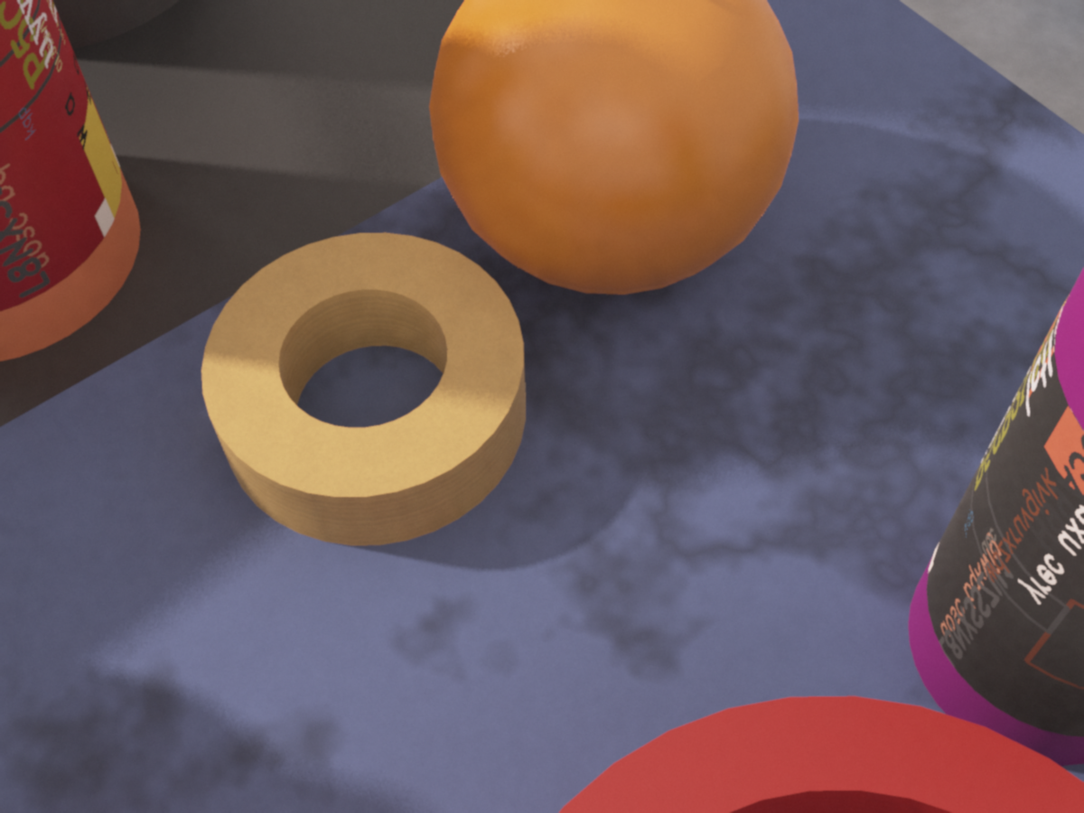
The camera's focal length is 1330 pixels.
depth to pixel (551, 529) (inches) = 9.9
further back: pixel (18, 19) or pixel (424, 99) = pixel (424, 99)
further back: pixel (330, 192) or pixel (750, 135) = pixel (330, 192)
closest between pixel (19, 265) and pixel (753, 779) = pixel (753, 779)
